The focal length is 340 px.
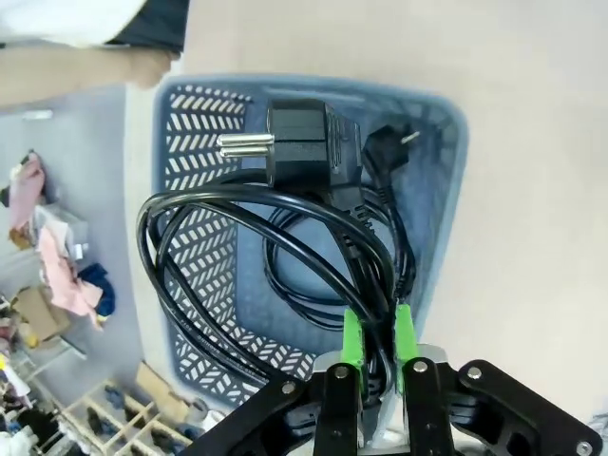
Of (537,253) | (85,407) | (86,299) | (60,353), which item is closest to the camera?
(537,253)

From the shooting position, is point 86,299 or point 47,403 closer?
point 86,299

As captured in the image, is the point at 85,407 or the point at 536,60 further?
the point at 85,407

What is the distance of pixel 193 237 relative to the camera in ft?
1.049

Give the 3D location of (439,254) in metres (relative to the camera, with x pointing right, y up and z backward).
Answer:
(0.079, -0.012, -0.193)

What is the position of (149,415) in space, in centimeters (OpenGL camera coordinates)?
(-122.0, -143.0, -225.3)

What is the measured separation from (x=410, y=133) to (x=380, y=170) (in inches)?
1.98

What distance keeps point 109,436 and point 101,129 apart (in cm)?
228.4

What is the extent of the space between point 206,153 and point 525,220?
30.4cm

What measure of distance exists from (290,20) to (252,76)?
0.502 feet

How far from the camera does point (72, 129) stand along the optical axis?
69.08 inches

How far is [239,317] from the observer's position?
0.427 m

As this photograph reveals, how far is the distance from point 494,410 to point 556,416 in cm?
2.0

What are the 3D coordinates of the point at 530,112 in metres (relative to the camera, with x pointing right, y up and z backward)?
(0.199, 0.107, -0.245)

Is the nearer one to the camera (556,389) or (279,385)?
(279,385)

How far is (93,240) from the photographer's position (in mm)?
1946

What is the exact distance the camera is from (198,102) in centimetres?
27.4

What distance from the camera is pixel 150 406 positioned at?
229.6 centimetres

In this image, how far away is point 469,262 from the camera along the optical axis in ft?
1.001

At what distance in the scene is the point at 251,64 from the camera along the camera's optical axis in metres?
0.331

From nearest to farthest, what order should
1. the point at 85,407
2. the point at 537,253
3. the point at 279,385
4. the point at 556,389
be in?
the point at 279,385
the point at 537,253
the point at 556,389
the point at 85,407

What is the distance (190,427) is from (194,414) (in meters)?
0.236

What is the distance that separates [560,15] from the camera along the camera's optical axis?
0.665 ft
